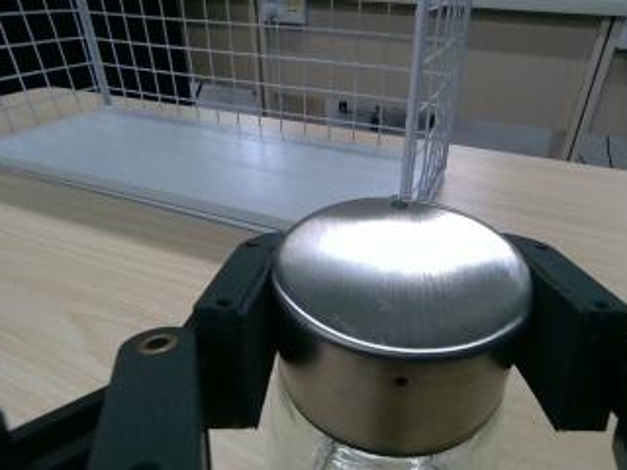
distance camera to the spot at (x=367, y=400) = 6.4 cm.
camera range to the spot at (x=577, y=328) = 6.4 cm.
nearer the camera, the spot at (x=577, y=71) or the spot at (x=357, y=153) = The spot at (x=357, y=153).
